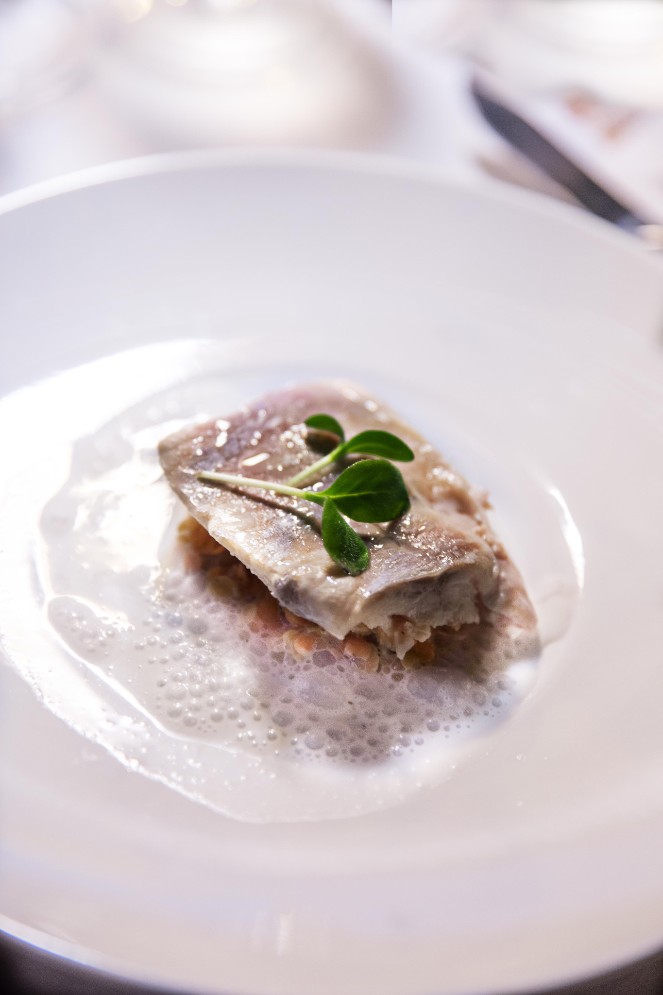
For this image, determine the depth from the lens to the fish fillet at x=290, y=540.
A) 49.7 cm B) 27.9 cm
B) 27.9 cm
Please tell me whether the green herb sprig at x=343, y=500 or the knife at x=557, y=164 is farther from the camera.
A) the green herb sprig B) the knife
B) the knife
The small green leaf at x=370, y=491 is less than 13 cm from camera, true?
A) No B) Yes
A) No
